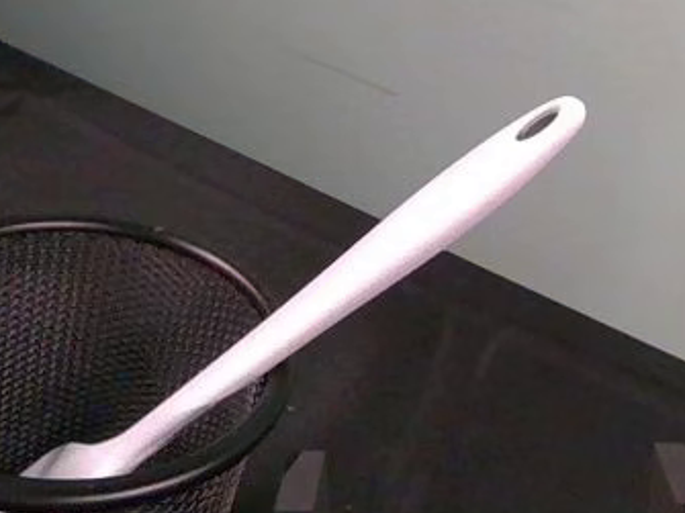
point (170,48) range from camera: 82.3 centimeters
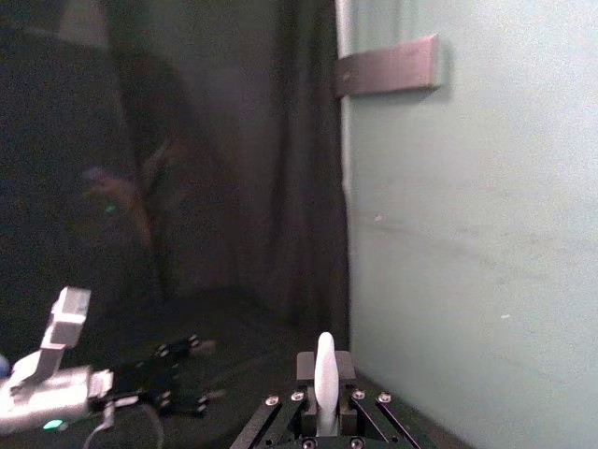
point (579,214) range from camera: 58.9 centimeters
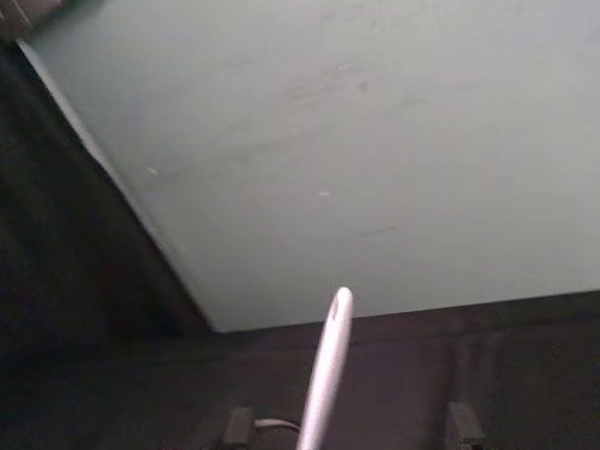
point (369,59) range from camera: 66.4 centimeters
